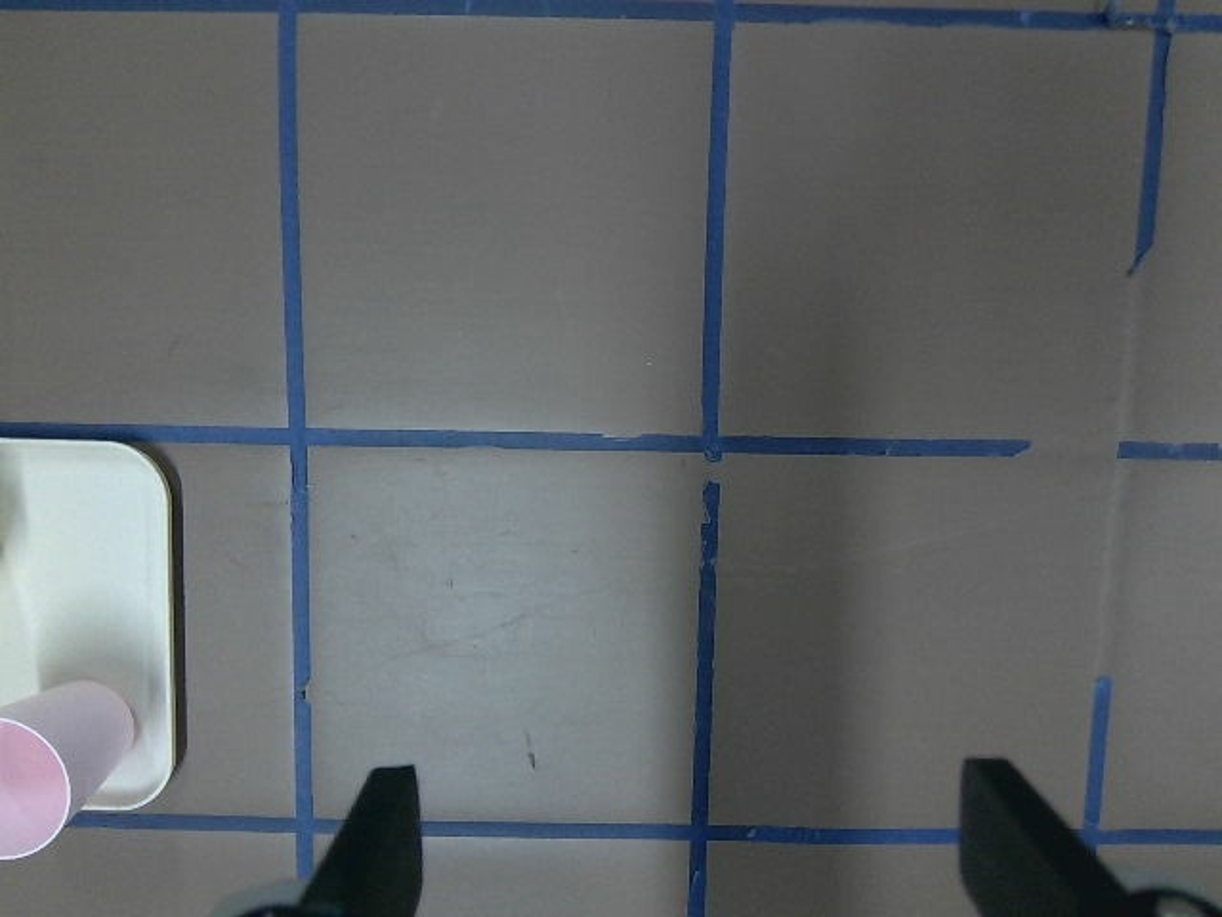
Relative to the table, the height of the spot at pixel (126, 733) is 1.6 cm.
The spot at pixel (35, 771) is 7.7 cm above the table.
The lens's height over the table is 51.5 cm.
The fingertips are 36.3 cm off the table.
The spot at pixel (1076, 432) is 0.0 cm above the table.
